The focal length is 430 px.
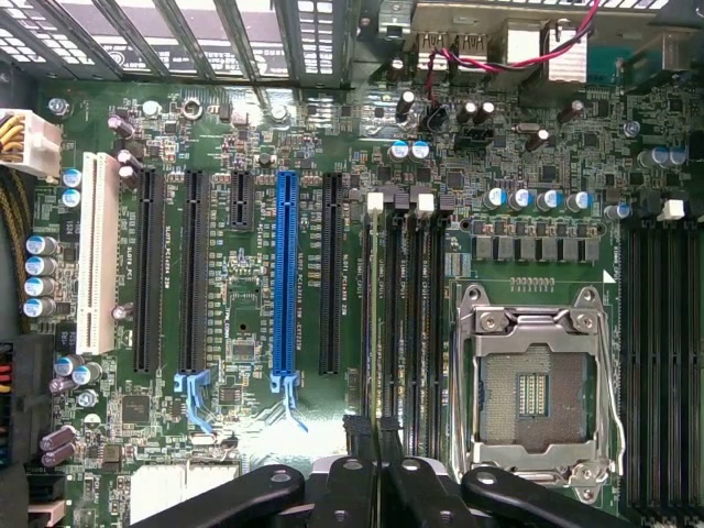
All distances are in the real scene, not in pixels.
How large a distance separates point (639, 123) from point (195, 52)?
8.36 inches

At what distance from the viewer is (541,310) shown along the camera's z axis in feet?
0.67

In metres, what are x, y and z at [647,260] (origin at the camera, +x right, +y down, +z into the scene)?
(0.144, -0.004, 0.208)

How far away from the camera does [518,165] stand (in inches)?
8.24

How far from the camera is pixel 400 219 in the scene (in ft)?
0.64

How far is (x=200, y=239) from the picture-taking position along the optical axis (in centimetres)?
19.9

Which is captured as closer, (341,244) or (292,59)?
(292,59)

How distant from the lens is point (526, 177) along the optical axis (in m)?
0.21

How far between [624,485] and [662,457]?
2.3cm

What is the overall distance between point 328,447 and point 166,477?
2.87 inches

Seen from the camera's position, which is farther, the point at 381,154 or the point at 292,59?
the point at 381,154

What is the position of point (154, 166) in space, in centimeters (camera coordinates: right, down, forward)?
(-8.8, -4.6, 19.3)

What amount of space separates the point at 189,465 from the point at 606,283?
0.21 m

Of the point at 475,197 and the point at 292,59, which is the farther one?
the point at 475,197

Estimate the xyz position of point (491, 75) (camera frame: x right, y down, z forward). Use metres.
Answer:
(0.064, -0.089, 0.197)

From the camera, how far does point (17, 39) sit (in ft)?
0.55

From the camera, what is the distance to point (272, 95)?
0.671 ft

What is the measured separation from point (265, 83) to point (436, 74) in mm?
80

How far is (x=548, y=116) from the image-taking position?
21.1 cm

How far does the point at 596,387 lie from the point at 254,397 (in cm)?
16.2

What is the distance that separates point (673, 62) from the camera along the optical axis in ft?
0.62
